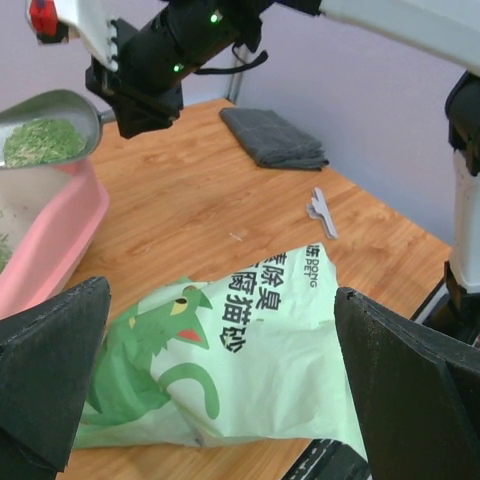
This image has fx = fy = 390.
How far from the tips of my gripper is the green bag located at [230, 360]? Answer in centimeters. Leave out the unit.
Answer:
22
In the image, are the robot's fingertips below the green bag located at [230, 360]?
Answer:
no
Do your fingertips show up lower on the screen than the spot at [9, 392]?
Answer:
no
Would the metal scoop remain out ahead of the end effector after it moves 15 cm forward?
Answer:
yes
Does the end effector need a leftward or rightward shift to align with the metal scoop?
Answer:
left
